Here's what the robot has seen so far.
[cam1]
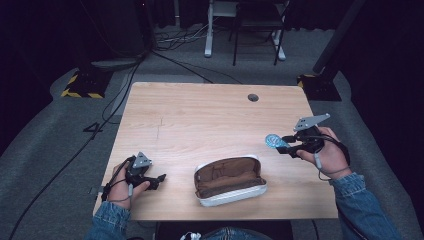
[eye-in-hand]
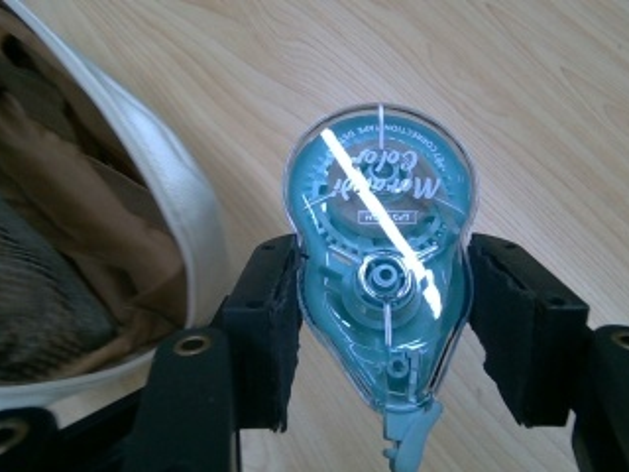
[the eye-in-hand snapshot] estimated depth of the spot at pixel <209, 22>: 311mm
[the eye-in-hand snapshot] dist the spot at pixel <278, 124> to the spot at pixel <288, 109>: 14mm
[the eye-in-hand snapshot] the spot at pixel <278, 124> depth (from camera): 272mm
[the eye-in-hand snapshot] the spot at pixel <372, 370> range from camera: 81mm
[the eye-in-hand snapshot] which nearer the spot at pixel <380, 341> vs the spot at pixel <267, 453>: the spot at pixel <380, 341>
